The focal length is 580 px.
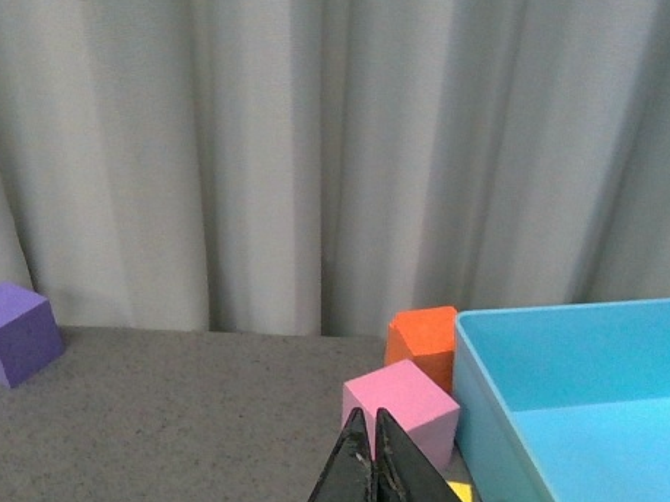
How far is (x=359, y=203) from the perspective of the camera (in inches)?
21.68

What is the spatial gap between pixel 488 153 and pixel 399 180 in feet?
0.310

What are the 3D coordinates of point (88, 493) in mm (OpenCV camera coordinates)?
(-173, 170, 387)

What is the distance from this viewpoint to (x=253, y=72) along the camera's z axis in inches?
17.89

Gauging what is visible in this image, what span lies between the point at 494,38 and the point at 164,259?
34.1 cm

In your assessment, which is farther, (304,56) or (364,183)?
(364,183)

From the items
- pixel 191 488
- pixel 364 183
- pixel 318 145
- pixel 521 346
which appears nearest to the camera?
pixel 191 488

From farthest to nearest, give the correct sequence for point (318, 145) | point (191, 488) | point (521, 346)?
point (318, 145), point (521, 346), point (191, 488)

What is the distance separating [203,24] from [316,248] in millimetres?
208

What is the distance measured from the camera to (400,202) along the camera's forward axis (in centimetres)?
53.5

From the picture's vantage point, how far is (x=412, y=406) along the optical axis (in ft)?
1.271

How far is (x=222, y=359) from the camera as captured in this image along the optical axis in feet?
1.725

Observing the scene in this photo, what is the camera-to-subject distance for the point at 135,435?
438mm

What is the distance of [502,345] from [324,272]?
19.8 centimetres

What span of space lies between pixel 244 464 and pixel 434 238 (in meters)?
0.269

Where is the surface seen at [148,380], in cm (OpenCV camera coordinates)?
(-16.4, 11.3, 49.6)

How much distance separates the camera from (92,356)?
523 mm

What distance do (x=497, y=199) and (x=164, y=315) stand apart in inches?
13.47

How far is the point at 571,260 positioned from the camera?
0.529 metres

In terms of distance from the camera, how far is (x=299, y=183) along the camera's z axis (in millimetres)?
492

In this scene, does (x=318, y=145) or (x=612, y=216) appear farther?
(x=612, y=216)

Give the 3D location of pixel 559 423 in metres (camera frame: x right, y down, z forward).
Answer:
(0.180, 0.139, 0.463)

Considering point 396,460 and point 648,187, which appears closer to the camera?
point 396,460
